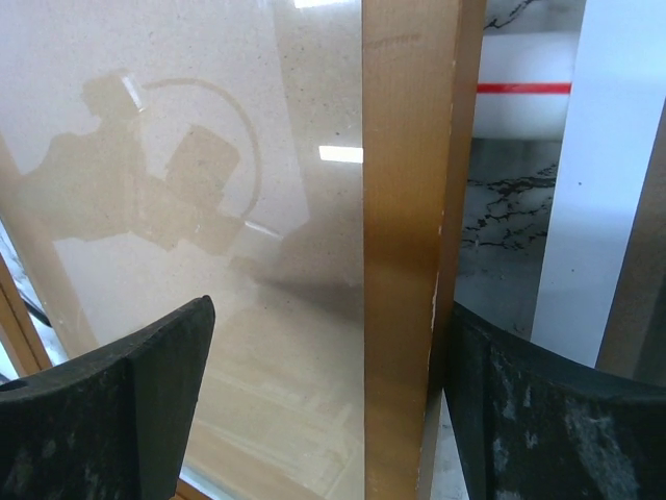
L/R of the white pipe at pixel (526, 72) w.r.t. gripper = right
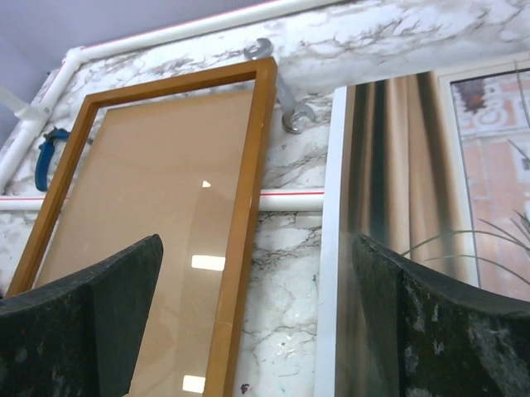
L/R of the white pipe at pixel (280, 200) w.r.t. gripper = right
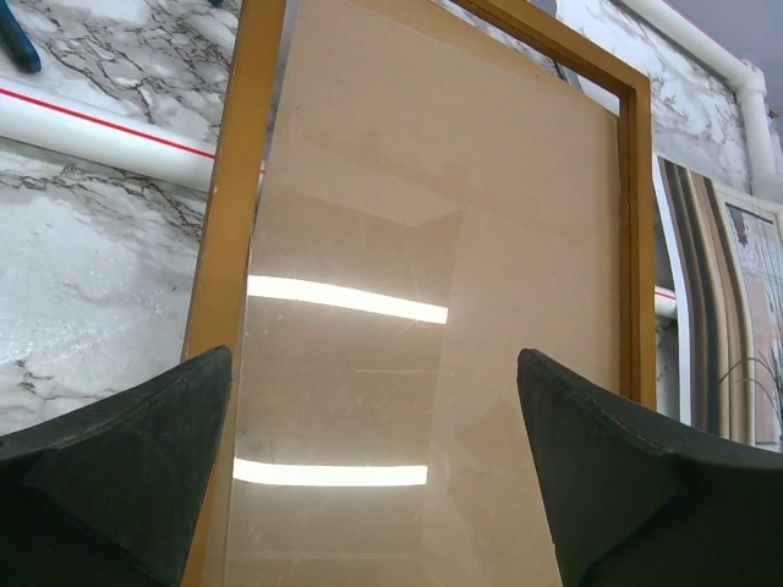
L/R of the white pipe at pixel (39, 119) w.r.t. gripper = left
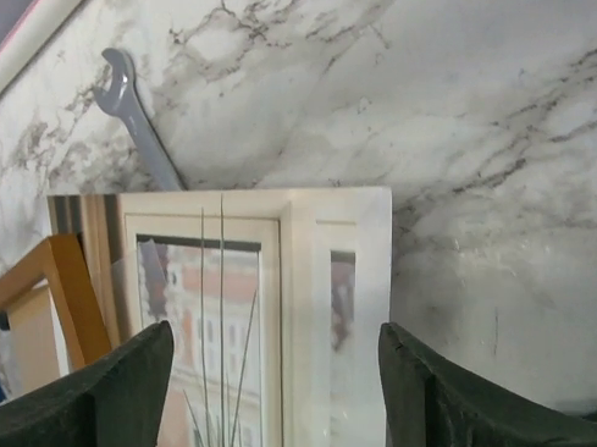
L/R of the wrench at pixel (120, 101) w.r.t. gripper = left
